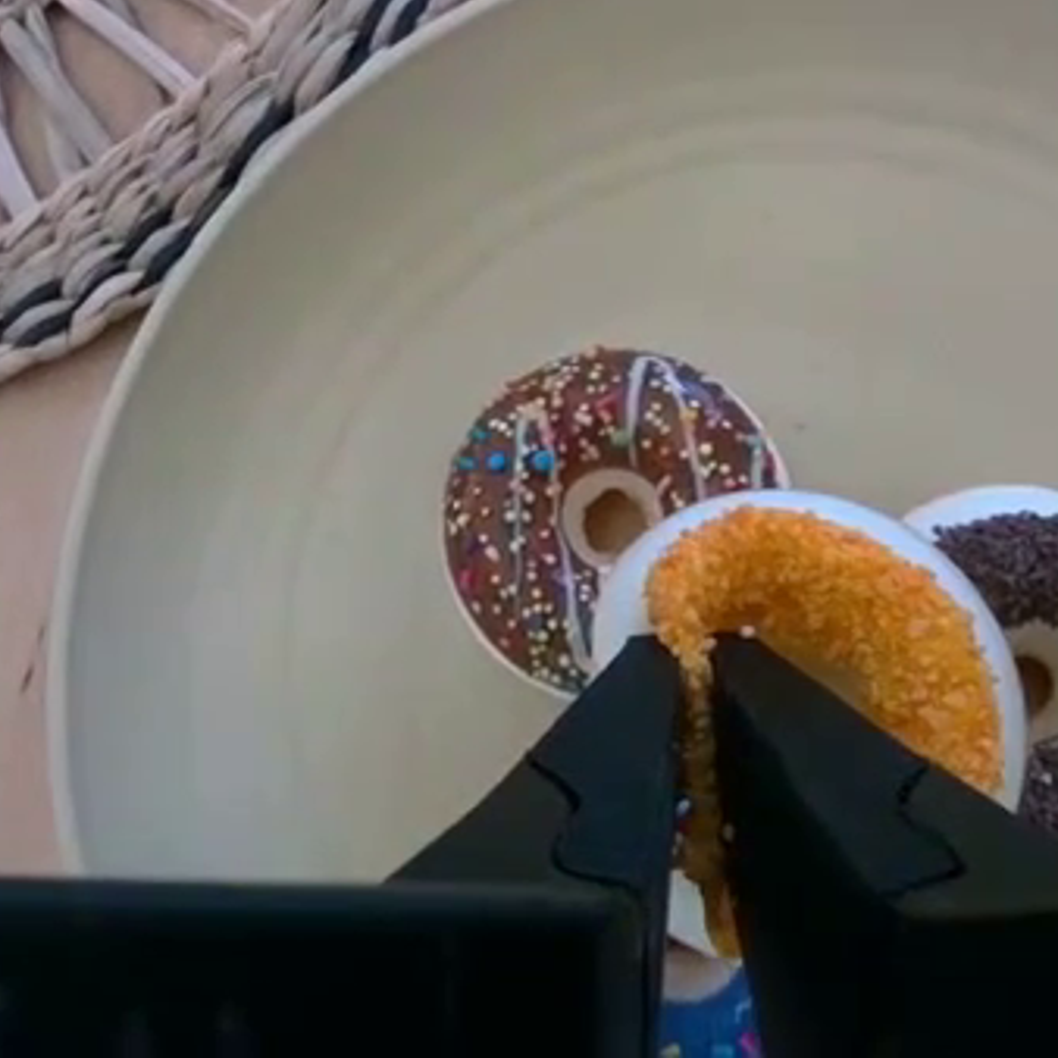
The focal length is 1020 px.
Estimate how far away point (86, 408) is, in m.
0.195
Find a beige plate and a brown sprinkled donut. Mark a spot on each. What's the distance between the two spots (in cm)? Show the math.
Beige plate: at (336, 305), depth ≈ 17.9 cm
Brown sprinkled donut: at (571, 467), depth ≈ 12.4 cm
Offset in the image plane ≈ 5.1 cm
Depth offset = 17.9 - 12.4 = 5.5 cm
Distance = sqrt(offset in the image plane^2 + depth offset^2) = sqrt(5.1^2 + 5.5^2) = 7.5 cm
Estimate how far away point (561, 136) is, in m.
0.179
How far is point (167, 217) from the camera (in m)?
0.195
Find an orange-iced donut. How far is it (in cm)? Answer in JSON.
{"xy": [868, 608], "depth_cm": 10.7}
